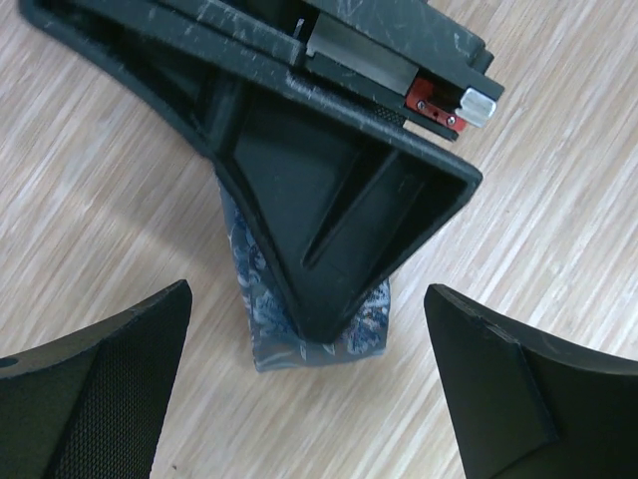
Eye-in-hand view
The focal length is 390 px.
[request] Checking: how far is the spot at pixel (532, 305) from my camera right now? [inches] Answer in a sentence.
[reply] The scene depth at the spot at pixel (532, 305) is 7.4 inches.
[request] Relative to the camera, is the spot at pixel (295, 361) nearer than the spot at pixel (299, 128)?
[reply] No
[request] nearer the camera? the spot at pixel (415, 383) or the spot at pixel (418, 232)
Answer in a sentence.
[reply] For the spot at pixel (415, 383) versus the spot at pixel (418, 232), closer to the camera is the spot at pixel (418, 232).
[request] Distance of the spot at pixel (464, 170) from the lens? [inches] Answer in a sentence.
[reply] The depth of the spot at pixel (464, 170) is 3.6 inches.
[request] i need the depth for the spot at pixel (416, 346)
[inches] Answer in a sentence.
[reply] The spot at pixel (416, 346) sits 7.2 inches from the camera.
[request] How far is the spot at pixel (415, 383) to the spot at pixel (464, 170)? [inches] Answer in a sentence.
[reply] The spot at pixel (415, 383) and the spot at pixel (464, 170) sit about 4.9 inches from each other.
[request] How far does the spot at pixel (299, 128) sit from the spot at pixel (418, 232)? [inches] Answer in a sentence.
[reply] distance from the spot at pixel (418, 232) to the spot at pixel (299, 128) is roughly 1.7 inches
